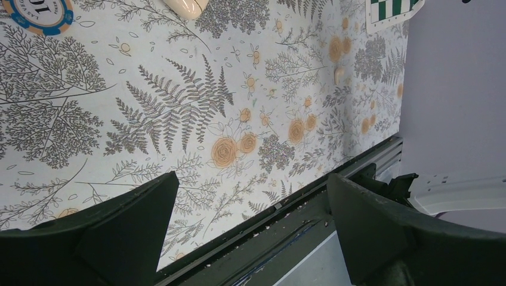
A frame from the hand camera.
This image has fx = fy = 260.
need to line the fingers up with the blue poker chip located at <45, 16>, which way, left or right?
Compared with the jaws, the blue poker chip located at <45, 16> is off to the left.
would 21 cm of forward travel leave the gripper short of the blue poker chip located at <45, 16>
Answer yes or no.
No.
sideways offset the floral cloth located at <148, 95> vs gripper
The TCP must translate sideways to align with the floral cloth located at <148, 95>, by 10.2 cm to the left.
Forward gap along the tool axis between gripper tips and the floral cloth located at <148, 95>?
Only counting the approach direction, the floral cloth located at <148, 95> is forward of the fingertip plane by 11.8 cm.
